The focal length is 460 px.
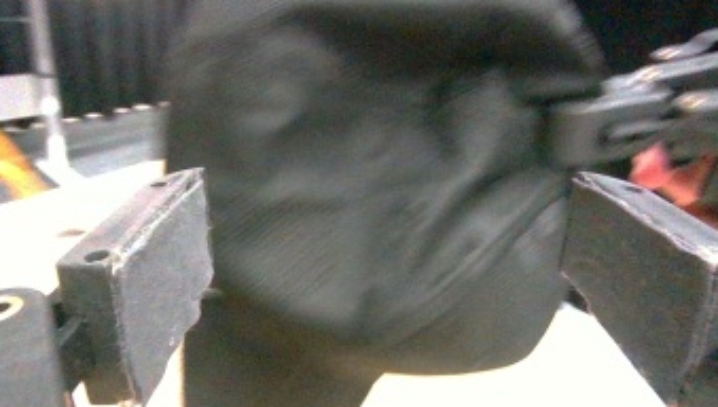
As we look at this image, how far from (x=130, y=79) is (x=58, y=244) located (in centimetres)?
206.5

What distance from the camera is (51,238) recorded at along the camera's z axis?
0.462 metres

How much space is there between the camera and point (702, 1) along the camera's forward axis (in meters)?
0.871

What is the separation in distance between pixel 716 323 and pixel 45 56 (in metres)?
1.915

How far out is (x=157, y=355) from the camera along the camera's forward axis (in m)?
0.081

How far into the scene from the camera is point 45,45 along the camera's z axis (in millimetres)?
1512

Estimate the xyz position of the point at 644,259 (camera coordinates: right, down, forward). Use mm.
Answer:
(48, 9, 78)

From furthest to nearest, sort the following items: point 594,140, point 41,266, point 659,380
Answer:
point 41,266, point 594,140, point 659,380

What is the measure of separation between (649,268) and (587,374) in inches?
15.36

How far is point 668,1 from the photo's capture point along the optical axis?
90.4cm

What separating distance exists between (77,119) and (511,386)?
2326mm

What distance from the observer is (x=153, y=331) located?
0.079 meters

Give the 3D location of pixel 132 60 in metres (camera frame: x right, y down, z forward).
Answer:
(-1.117, -0.704, 2.193)

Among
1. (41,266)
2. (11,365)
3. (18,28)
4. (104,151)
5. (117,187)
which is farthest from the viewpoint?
(104,151)

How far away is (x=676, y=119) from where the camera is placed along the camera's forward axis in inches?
6.82

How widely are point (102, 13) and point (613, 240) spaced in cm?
240.9

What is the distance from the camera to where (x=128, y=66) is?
2.188 m

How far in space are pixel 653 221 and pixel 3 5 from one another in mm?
2066

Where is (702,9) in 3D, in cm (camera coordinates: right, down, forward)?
(65.5, -37.1, 87.5)

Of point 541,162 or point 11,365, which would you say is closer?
point 11,365

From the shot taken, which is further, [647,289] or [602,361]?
[602,361]

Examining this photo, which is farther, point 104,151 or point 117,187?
point 104,151

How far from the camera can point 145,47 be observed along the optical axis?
2.218 metres
